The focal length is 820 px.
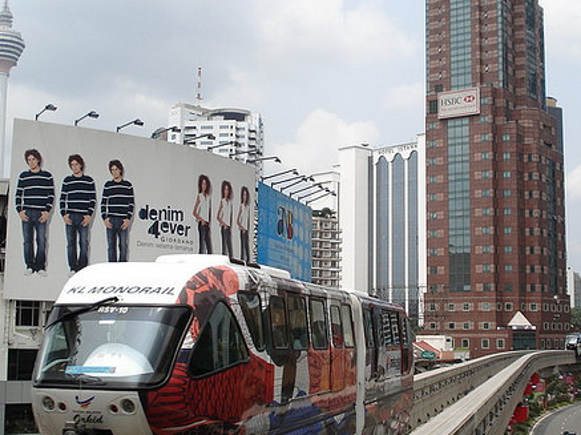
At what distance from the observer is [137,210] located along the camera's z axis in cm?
4931

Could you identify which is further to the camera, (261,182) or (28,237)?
(261,182)

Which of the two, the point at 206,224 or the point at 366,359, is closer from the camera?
the point at 366,359

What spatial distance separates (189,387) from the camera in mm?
9848

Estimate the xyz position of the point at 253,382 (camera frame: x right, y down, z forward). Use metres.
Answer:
(-0.51, 2.26, 11.23)

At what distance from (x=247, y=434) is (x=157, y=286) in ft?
7.73

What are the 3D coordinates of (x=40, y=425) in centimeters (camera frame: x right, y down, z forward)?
(-314, 261, 1044)

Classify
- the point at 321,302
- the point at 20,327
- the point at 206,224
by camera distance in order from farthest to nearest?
the point at 206,224
the point at 20,327
the point at 321,302

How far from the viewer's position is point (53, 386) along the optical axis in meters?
10.3

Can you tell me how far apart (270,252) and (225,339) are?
5094 centimetres

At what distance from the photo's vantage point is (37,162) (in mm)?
44920

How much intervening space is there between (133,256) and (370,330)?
105 ft

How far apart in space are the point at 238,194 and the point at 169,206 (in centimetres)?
727

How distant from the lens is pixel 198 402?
9928 mm

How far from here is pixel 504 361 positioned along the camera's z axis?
245ft

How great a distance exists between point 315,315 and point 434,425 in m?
7.28

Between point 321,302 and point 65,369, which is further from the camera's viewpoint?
point 321,302

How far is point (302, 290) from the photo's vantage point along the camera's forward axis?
14.2 meters

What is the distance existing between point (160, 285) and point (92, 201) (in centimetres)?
3791

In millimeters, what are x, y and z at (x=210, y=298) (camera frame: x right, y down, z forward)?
(-1028, 1048, 10631)

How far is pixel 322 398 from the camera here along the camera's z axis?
14.6m

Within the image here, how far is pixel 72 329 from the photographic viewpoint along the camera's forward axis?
34.7ft

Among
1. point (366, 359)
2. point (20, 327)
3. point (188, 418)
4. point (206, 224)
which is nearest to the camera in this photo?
point (188, 418)
